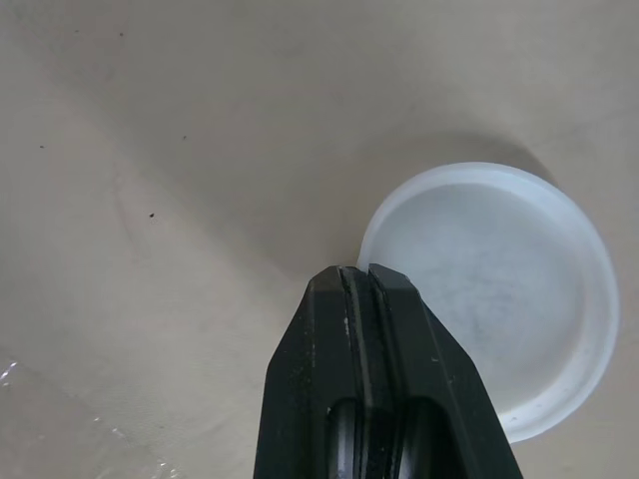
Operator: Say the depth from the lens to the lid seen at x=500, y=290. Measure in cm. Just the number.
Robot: 10
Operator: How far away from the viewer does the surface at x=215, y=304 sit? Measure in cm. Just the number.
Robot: 10
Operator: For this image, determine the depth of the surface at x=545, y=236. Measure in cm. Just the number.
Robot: 10
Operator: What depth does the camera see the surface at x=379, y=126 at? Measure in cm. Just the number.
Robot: 10
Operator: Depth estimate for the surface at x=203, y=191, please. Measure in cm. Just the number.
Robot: 10
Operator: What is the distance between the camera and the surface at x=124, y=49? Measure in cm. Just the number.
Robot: 10
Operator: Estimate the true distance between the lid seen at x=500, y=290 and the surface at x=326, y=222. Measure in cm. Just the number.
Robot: 5
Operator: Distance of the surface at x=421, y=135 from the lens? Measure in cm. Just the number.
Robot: 10
